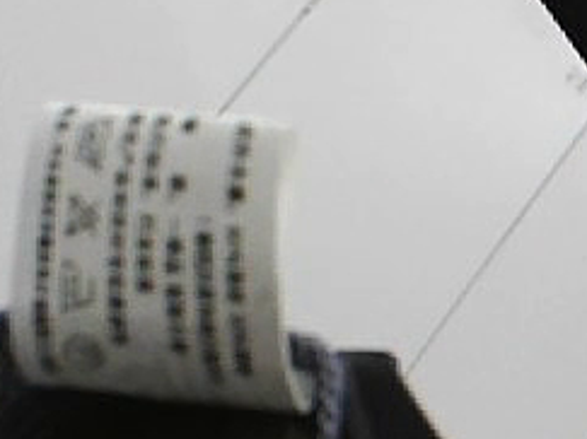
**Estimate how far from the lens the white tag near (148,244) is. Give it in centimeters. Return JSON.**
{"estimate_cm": 10.1}

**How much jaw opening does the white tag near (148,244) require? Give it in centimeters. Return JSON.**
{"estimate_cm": 2.2}

